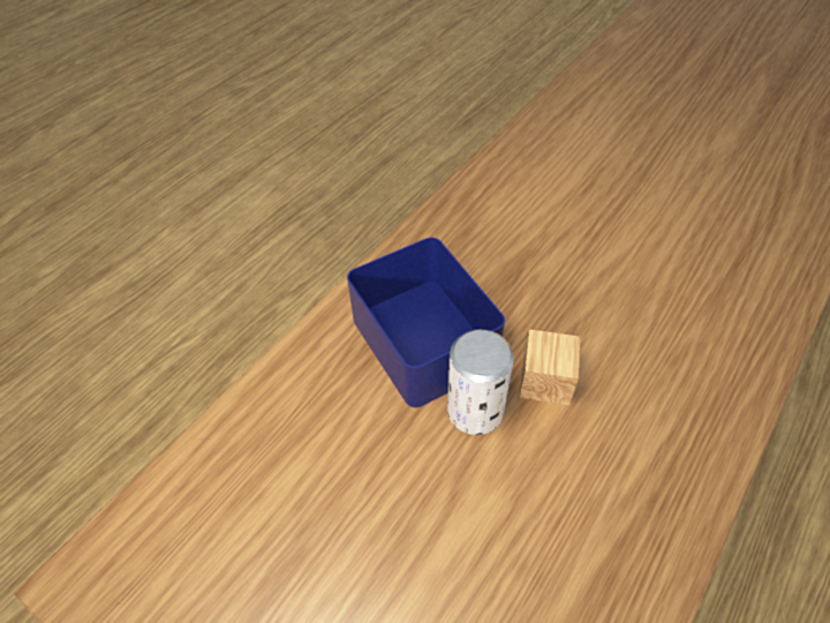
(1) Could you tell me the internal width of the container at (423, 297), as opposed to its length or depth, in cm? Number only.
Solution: 12.8
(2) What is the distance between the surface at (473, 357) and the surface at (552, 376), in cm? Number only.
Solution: 11.7
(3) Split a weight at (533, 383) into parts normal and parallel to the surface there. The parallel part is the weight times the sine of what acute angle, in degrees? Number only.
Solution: 90
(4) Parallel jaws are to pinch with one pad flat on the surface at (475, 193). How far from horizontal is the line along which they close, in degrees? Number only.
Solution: 90
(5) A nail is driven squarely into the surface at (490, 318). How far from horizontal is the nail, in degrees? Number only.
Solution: 0
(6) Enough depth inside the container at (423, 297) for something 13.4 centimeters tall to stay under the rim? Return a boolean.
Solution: false
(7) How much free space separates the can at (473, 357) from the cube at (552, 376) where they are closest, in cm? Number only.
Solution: 2.4
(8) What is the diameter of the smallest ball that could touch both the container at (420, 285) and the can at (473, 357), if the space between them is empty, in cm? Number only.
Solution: 0.4
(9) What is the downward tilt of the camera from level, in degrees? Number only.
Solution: 52
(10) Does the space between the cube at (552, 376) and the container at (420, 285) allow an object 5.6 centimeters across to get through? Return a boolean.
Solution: false
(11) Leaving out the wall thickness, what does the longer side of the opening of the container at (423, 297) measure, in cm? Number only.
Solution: 16.2
